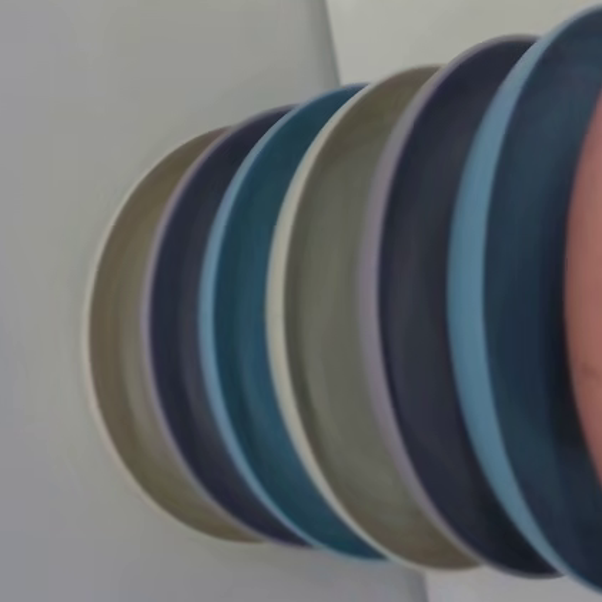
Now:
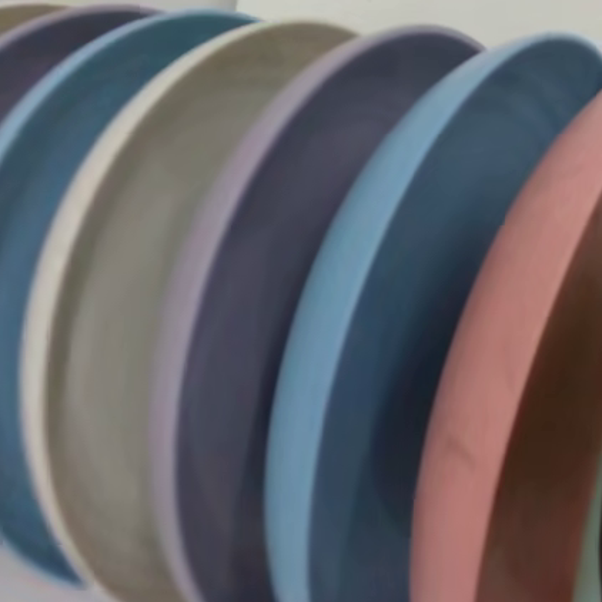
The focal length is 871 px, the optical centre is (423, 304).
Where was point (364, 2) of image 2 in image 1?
[447, 12]
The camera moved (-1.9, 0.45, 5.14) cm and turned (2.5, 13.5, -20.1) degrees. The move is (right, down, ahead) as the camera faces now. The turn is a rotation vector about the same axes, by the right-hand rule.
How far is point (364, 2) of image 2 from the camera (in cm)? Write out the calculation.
Same point in image 1: (447, 12)
Lens distortion: small
Without the rotation = (447, 12) rotated by (-2.5, -13.5, 20.1) degrees = (338, 41)
Disparity in y = 41 − 2 = 39 px
Pixels from centre = 41 − 304 = -263 px
Depth = (focal length × move down − pixels from centre × move ahead) / disparity = (871 × 0.45 − (-263) × 5.14) / 39 = (391.95 − (-1351.82)) / 39 = 1743.77 / 39 = 44.7 cm
